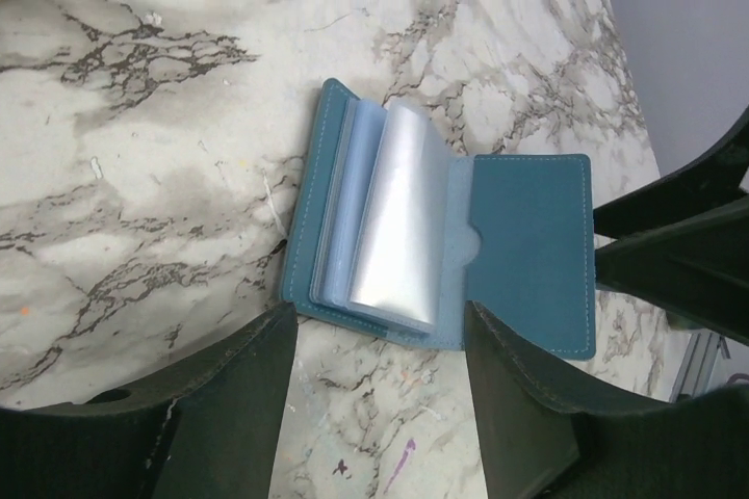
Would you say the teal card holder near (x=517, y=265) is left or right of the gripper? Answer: Right.
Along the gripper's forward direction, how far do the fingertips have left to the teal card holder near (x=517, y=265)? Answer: About 4.7 centimetres.
